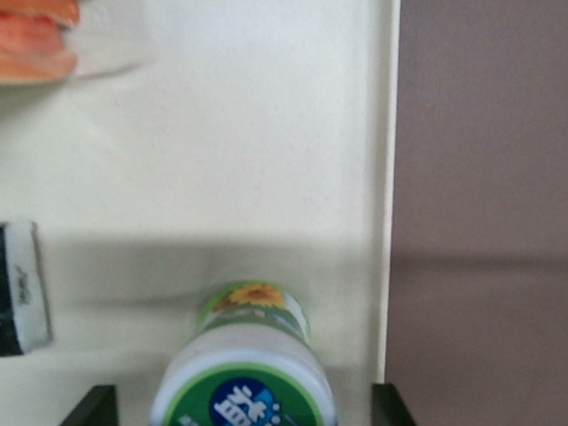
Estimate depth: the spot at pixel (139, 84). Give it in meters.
0.20 m
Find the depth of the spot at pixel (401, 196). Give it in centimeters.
20 cm
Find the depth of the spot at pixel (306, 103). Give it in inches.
8 in
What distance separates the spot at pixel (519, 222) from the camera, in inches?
8 in
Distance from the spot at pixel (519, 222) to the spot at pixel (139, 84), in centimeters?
18 cm
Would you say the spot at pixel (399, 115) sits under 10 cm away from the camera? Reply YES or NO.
NO
